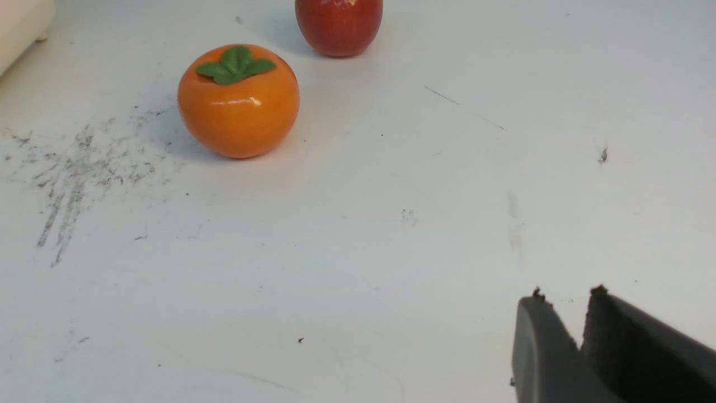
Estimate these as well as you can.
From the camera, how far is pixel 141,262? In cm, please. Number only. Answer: 29.2
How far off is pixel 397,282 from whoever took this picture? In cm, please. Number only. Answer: 27.8
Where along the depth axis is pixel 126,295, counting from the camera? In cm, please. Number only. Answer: 27.5
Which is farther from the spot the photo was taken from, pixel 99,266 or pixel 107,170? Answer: pixel 107,170
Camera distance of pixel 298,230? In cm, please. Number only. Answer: 30.9
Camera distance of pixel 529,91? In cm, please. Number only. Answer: 42.2
